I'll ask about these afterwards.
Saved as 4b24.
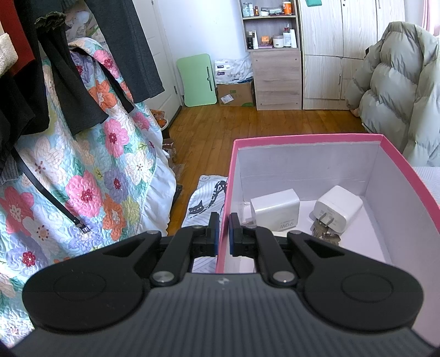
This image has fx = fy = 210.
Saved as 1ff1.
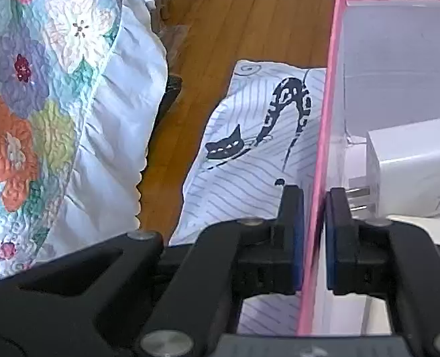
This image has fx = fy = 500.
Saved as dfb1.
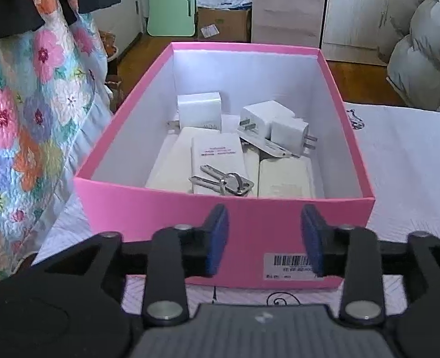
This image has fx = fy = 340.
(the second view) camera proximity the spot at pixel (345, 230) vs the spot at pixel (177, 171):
the spot at pixel (345, 230)
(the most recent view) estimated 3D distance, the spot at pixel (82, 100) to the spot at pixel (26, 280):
1.1 metres
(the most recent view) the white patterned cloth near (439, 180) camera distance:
0.4 metres
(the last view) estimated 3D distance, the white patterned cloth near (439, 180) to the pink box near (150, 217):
0.3 metres
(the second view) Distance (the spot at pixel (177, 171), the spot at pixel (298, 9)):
0.6 metres
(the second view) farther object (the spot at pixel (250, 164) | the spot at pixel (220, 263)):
the spot at pixel (250, 164)
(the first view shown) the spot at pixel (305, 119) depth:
1.7 metres
